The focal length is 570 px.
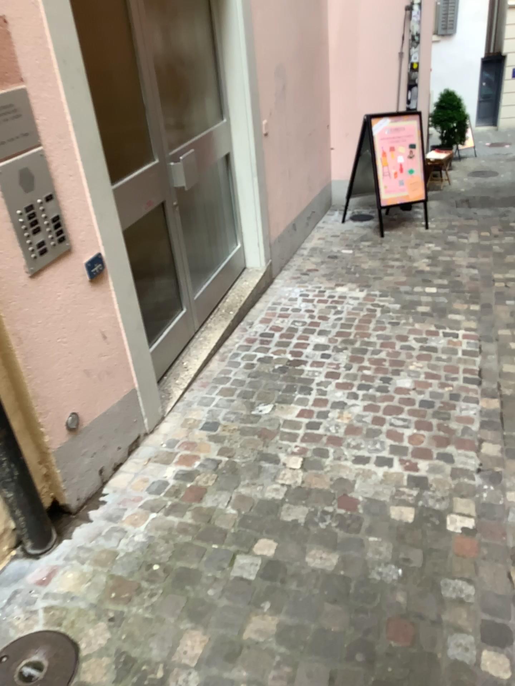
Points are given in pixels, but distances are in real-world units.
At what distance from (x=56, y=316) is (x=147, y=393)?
2.60ft

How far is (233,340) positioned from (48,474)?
73.0 inches

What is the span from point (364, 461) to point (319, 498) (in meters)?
0.33

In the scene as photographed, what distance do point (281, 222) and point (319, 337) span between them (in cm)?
158

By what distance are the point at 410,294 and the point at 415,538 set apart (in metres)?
2.51

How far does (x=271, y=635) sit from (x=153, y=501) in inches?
30.9

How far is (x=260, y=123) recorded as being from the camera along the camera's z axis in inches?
161

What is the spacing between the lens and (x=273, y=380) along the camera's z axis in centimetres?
319

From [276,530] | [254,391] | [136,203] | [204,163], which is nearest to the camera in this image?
[276,530]

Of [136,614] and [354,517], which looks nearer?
[136,614]

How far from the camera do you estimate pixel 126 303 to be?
2.44 m

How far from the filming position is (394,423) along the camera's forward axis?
273 cm

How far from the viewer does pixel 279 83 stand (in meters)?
4.46

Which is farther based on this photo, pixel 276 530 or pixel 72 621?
pixel 276 530

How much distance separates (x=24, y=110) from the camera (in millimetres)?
1766

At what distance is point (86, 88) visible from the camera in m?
2.03

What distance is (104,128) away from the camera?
2.24 m

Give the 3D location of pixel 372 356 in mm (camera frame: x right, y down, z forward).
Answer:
(695, 124, 3381)

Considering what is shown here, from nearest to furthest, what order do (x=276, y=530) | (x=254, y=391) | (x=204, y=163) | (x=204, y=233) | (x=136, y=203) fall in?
(x=276, y=530)
(x=136, y=203)
(x=254, y=391)
(x=204, y=163)
(x=204, y=233)

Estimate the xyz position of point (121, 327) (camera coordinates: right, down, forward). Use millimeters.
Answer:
(-582, -37, 2434)

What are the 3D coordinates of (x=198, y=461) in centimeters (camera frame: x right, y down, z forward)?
(-26, 56, 254)

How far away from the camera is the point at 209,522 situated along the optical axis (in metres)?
2.15

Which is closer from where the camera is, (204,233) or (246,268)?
(204,233)
